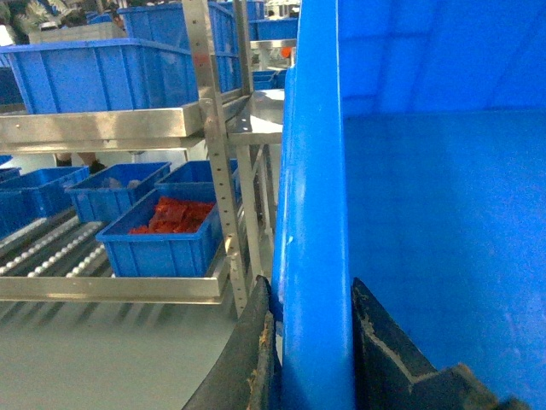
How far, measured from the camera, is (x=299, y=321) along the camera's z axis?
0.248ft

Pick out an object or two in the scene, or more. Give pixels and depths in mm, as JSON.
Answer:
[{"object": "blue box", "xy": [163, 248], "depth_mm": 1114}, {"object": "perforated steel post", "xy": [217, 154], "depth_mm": 1032}]

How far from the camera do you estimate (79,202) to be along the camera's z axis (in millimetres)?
1611

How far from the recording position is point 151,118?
85.6 cm

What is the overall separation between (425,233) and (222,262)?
1.024 metres

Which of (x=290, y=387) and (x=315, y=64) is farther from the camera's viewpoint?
(x=315, y=64)

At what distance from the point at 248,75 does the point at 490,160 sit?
1396mm

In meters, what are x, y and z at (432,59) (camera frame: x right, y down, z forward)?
(0.111, -0.113, 0.252)

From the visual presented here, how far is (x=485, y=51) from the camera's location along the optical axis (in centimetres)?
24.2

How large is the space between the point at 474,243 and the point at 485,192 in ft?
0.144

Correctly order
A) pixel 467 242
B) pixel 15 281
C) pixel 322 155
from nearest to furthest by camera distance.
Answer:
1. pixel 322 155
2. pixel 467 242
3. pixel 15 281

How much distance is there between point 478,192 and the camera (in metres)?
0.261

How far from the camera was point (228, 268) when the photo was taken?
1225 millimetres

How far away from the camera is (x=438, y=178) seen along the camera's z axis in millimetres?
269

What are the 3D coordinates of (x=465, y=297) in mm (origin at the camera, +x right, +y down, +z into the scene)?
(122, 57, 228)

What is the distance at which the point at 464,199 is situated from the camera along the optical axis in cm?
26.0

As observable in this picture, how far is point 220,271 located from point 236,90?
79.4cm

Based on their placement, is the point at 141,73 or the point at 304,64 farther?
the point at 141,73
